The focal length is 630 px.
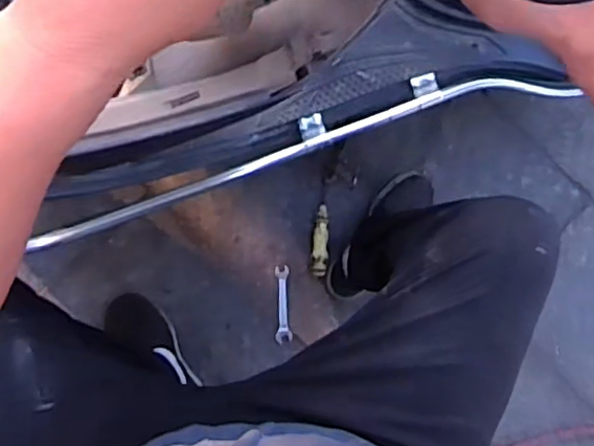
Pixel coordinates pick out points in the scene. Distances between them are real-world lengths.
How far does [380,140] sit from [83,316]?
0.64m

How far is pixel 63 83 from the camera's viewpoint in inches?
10.13

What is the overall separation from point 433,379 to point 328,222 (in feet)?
1.79

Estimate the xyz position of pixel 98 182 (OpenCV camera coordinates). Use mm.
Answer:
(-222, -45, 695)

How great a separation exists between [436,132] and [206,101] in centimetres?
88.2

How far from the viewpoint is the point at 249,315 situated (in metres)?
1.14

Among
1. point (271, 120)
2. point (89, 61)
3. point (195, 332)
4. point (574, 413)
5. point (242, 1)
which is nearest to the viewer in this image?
point (89, 61)

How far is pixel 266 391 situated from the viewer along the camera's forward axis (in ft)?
2.31

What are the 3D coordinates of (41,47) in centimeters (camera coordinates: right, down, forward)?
(-10.5, -7.2, 25.3)

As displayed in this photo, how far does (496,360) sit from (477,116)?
707 millimetres

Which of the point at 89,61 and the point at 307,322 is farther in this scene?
the point at 307,322

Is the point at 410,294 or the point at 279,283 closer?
the point at 410,294

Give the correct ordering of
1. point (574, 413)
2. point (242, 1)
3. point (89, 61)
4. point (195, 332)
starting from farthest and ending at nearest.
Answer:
point (574, 413), point (195, 332), point (242, 1), point (89, 61)

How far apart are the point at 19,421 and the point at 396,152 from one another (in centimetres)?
83.8

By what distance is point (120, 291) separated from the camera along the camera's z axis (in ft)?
3.60

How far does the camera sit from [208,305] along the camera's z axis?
112.4 centimetres

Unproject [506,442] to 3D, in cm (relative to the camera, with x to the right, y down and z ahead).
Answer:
(40.1, 42.0, 121.6)

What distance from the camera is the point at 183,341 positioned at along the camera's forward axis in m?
1.10

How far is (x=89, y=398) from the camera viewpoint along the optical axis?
673mm

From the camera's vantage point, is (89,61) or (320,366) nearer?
(89,61)

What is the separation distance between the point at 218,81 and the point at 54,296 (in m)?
0.77

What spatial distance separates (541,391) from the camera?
124.2 cm

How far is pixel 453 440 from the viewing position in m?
0.65
